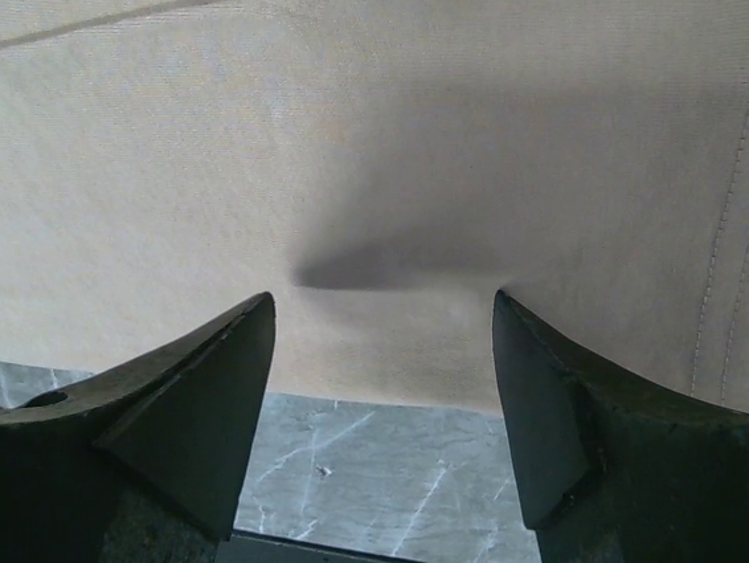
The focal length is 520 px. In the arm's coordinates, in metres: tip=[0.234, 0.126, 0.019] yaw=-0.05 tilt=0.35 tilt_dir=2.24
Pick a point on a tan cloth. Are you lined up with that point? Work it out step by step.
Tan cloth: pixel (376, 126)
Where the gripper would land: (389, 287)
Gap right in the image ≈ -0.002 m
Gap up in the image ≈ 0.051 m
Image right, in the arm's axes = (cos(yaw), sin(yaw)) = (cos(-0.05), sin(-0.05)) = (0.999, -0.050)
Image up, in the arm's axes = (-sin(yaw), cos(yaw)) = (0.050, 0.999)
Move = gap right × image right + gap up × image up = -0.002 × (0.999, -0.050) + 0.051 × (0.050, 0.999) = (0.001, 0.051) m
New position = tip + move = (0.234, 0.126) + (0.001, 0.051) = (0.235, 0.177) m
Distance to move = √(0.001² + 0.051²) = 0.051 m
Lined up (within 0.02 m)? 0.051 ≥ 0.02, so no
